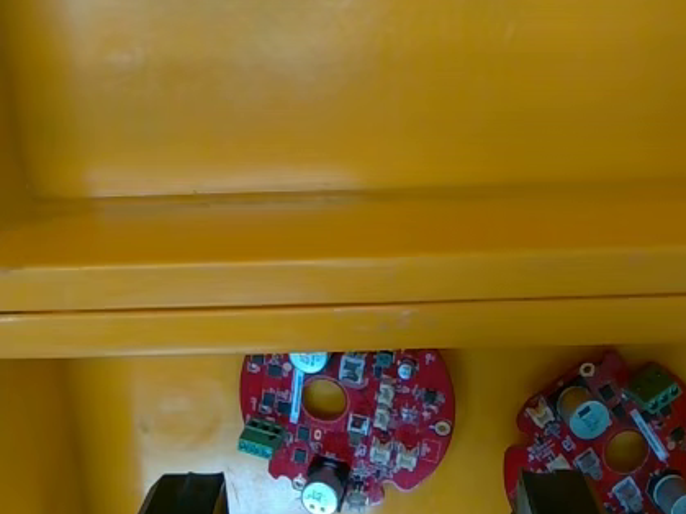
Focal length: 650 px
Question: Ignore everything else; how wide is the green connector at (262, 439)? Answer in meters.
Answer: About 0.017 m, judging by the image.

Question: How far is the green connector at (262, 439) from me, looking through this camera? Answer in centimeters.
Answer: Its depth is about 26.4 cm.

